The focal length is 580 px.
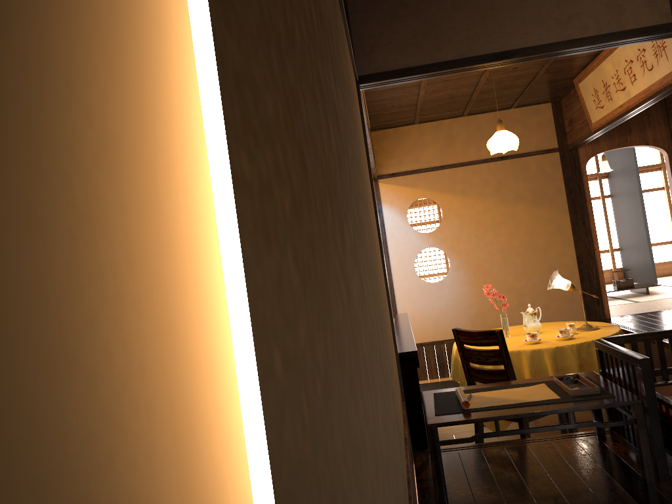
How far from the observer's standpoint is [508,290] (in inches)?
269

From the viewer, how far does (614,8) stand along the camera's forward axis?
3.04m

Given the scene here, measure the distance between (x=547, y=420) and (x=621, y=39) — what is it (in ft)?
10.1

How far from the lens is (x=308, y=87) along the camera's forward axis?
0.60m

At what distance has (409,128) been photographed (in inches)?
276

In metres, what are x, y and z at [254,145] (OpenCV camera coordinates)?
(-0.04, -0.05, 0.29)

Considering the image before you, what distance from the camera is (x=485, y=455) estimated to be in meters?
2.93

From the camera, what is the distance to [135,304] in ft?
0.91

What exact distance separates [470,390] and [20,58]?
2.93m

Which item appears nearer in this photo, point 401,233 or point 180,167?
point 180,167

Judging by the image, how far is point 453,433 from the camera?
4.75m

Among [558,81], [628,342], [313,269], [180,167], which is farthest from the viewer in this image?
[558,81]

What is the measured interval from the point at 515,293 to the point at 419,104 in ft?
8.21

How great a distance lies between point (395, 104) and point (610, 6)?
308cm

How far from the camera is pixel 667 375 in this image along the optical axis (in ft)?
9.54

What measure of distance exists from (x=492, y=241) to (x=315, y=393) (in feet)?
22.2

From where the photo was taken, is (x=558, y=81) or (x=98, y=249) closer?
(x=98, y=249)

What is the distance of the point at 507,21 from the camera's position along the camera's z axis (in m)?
3.09

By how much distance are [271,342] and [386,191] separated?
679cm

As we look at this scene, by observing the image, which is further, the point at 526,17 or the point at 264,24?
the point at 526,17

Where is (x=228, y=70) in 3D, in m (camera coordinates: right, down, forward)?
(-0.05, -0.07, 0.26)

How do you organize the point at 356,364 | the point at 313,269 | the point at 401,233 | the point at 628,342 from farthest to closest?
the point at 401,233, the point at 628,342, the point at 356,364, the point at 313,269

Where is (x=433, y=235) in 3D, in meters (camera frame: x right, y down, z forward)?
(1.16, 0.01, 6.93)
